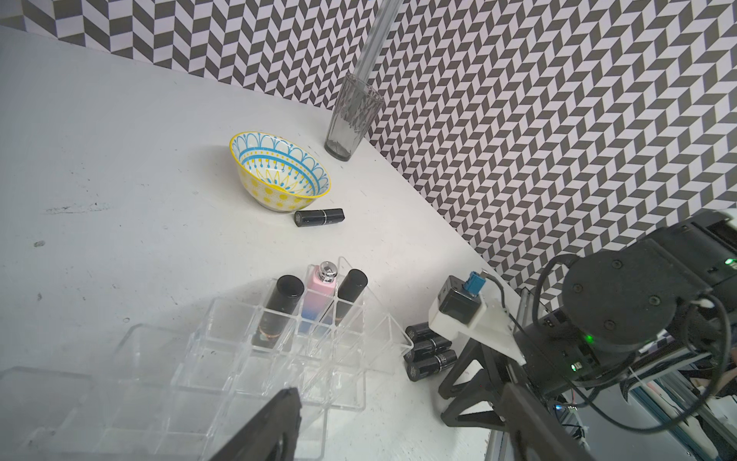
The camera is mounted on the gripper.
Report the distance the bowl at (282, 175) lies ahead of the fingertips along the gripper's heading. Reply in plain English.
The approach-axis offset between the TCP and the bowl at (282, 175) is 32.0 cm.

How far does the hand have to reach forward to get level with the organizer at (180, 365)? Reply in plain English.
Along where the gripper points, the separation between its tips and the organizer at (180, 365) is 6.8 cm.

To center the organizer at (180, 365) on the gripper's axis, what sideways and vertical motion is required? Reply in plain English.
To center the organizer at (180, 365) on the tool axis, the gripper moves 15.3 cm left and 6.7 cm down.

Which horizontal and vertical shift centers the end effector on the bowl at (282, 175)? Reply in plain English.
To point right at the bowl at (282, 175), I need to shift 15.9 cm left and 0.6 cm up.

